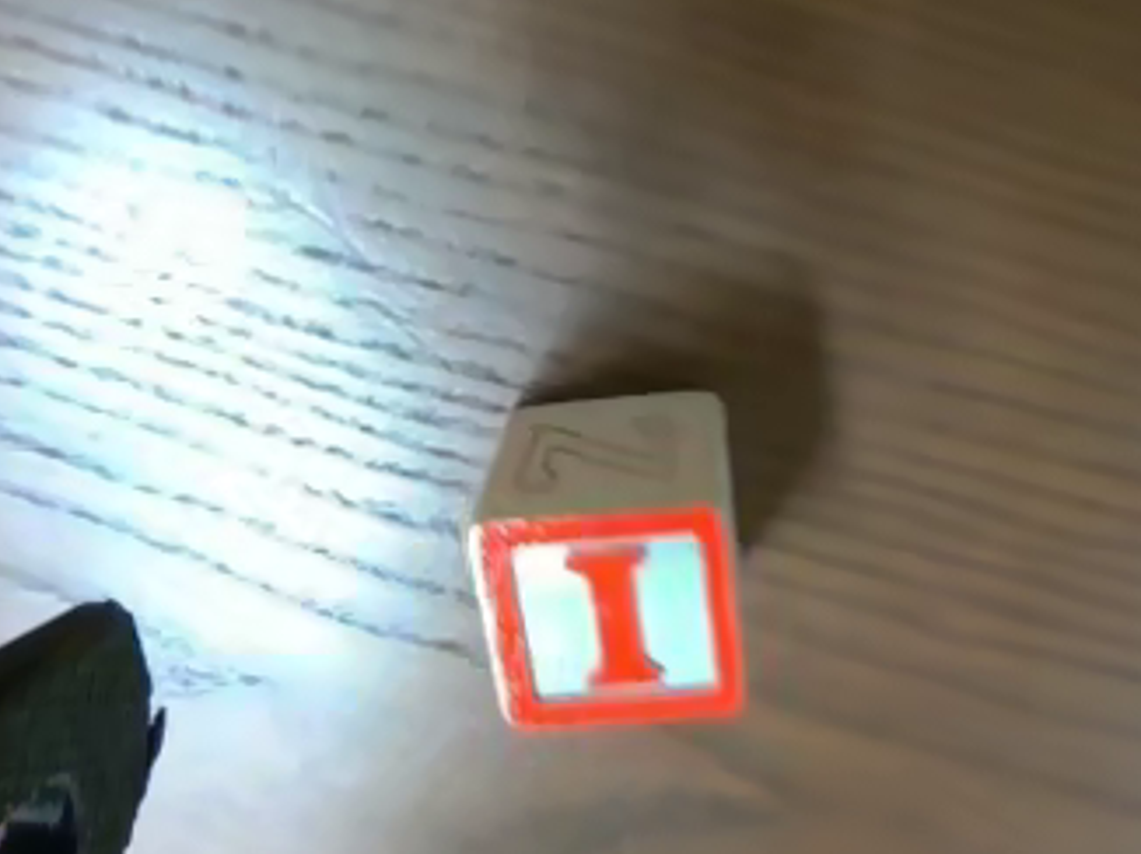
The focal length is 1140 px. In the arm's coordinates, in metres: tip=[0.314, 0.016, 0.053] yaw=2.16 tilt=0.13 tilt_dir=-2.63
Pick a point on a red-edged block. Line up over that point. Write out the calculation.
Red-edged block: pixel (603, 589)
Going straight down, the gripper lands at: (679, 457)
Gap right in the picture: about -0.008 m
Gap up in the picture: about -0.014 m
Picture right, in the arm's axes = (cos(yaw), sin(yaw)) = (cos(2.16), sin(2.16)) = (-0.556, 0.831)
Picture up, in the arm's axes = (-sin(yaw), cos(yaw)) = (-0.831, -0.556)
Move = gap right * picture right + gap up * picture up = -0.008 * (-0.556, 0.831) + (-0.014) * (-0.831, -0.556) = (0.016, 0.001) m
Goal = tip + move = (0.314, 0.016) + (0.016, 0.001) = (0.330, 0.017) m
Length of the move = sqrt(0.016^2 + 0.001^2) = 0.016 m
Lined up already (within 0.02 m)? 0.016 < 0.02, so yes
